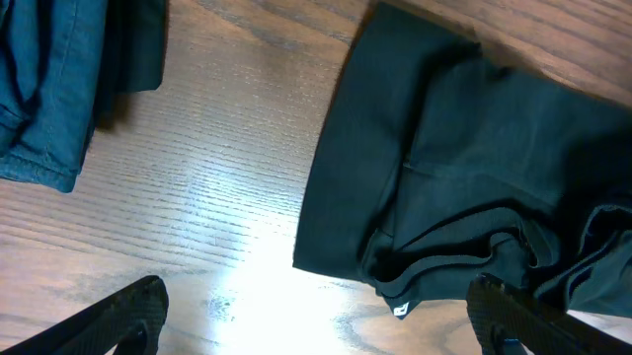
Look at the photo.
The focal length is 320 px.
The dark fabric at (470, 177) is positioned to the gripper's right.
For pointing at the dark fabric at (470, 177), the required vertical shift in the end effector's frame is down.
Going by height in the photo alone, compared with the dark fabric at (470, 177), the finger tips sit lower.
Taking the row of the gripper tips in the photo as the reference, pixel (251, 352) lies below it.
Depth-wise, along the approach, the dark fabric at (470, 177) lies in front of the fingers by 6.3 in.
